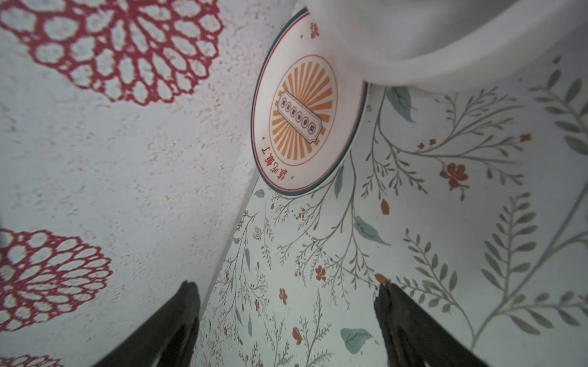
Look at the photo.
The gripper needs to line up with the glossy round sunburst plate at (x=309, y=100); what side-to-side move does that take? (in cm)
right 2.1

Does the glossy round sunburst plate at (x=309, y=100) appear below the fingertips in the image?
no

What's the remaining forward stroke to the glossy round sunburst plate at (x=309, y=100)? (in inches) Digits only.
6.7

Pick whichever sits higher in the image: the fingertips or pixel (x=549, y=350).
the fingertips

